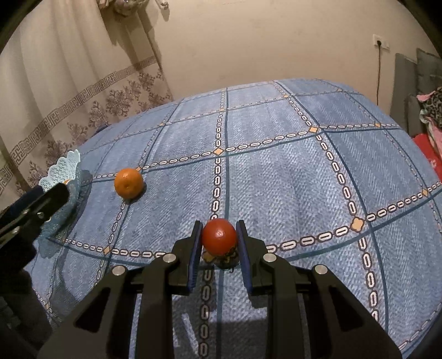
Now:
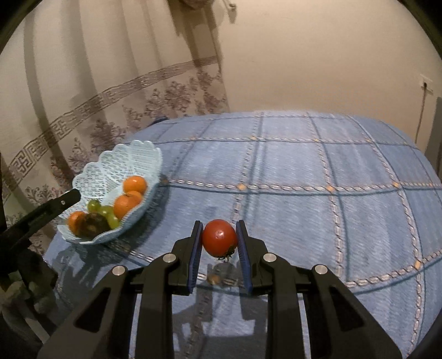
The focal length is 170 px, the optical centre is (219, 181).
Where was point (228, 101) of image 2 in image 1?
[173, 96]
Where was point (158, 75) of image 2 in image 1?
[97, 87]
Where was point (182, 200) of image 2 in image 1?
[98, 191]
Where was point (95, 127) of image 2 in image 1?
[47, 148]
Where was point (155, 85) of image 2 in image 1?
[94, 98]
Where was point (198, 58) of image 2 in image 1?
[138, 61]
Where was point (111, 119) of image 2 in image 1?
[58, 137]
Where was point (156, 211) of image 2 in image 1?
[82, 205]
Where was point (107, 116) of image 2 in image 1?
[54, 136]
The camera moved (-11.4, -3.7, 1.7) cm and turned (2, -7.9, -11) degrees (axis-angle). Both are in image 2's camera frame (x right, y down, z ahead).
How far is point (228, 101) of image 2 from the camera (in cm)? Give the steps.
Match in image 1: (173, 96)
Lens distortion: too large to triangulate
Depth by eye ≈ 104.6 cm
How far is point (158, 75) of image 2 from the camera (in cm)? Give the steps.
Match in image 1: (97, 87)
Lens distortion: too large to triangulate
Depth by eye ≈ 52.8 cm
